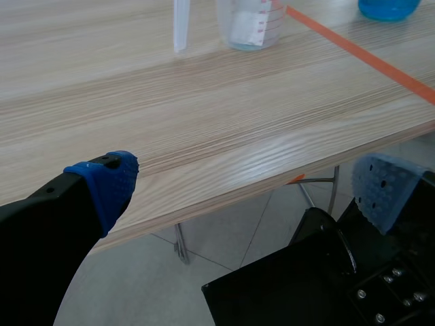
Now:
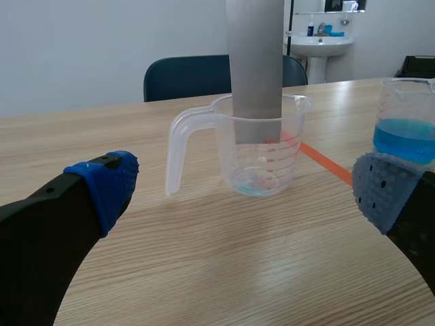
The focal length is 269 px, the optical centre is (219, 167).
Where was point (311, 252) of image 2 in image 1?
[291, 82]
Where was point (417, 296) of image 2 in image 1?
[361, 101]
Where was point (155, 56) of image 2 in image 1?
out of view
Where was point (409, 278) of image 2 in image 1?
[359, 93]
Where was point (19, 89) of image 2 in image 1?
out of view
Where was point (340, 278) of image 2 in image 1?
[310, 95]
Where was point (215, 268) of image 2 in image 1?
[221, 95]
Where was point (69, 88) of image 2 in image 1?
out of view
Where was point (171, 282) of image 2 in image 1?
[190, 104]
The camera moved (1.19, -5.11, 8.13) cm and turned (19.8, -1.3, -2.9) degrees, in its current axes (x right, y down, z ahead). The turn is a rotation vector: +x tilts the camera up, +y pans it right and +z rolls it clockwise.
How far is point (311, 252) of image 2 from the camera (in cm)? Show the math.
In image 1: (291, 82)
Lens distortion: small
With the camera's turn undone = (291, 82) rotated by (-19.8, 1.3, 2.9) degrees = (296, 181)
Shift in y = 181 - 252 = -71 px
Pixels from centre = 181 - 167 = 14 px
Depth = (focal length × move down - pixels from centre × move ahead) / shift = (269 × (-5.11) - 14 × 8.13) / (-71) = (-1374.59 - 113.82) / (-71) = -1488.41 / (-71) = 21.0 cm
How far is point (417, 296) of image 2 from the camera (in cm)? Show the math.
In image 1: (361, 101)
Lens distortion: small
With the camera's turn undone = (361, 101) rotated by (-19.8, 1.3, 2.9) degrees = (367, 202)
Shift in y = 202 - 296 = -94 px
Pixels from centre = 202 - 167 = 35 px
Depth = (focal length × move down - pixels from centre × move ahead) / shift = (269 × (-5.11) - 35 × 8.13) / (-94) = (-1374.59 - 284.55) / (-94) = -1659.14 / (-94) = 17.7 cm
